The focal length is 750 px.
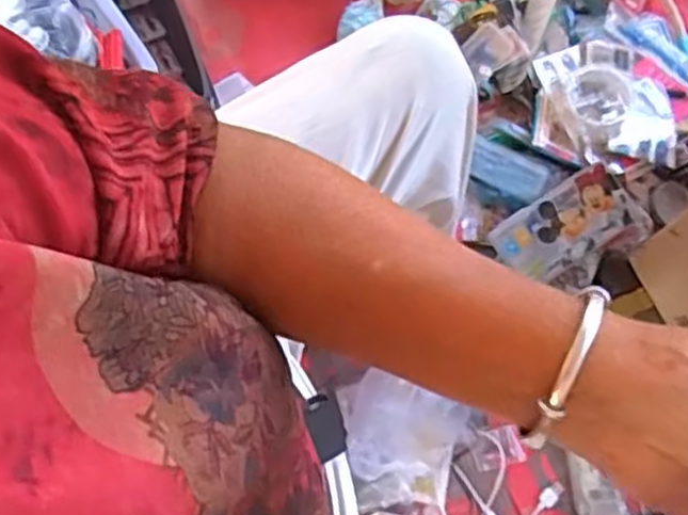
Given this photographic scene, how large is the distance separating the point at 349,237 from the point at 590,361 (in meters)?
0.09

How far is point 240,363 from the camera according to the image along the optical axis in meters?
0.28

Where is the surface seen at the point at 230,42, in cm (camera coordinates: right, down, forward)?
(-17.1, -32.5, 109.3)

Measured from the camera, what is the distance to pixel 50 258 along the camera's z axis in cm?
19.9

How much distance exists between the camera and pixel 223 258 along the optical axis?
0.30 meters

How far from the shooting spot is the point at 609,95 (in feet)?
3.13

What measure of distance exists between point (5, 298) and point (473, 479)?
779 mm

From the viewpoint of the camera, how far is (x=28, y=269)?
0.19m

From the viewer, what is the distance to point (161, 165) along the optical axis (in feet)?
0.93

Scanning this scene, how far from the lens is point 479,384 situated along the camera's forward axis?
0.28 metres

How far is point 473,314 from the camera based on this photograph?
267 mm

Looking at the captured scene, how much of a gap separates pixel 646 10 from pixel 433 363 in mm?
972

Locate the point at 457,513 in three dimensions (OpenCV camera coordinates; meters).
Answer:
(0.123, 0.278, 0.874)

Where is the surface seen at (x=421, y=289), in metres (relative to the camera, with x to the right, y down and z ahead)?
(0.028, 0.010, 0.274)

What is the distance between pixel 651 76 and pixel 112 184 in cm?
92.5

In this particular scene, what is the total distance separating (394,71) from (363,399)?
37.0 centimetres

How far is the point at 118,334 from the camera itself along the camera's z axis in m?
0.23

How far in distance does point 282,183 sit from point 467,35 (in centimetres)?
78.5
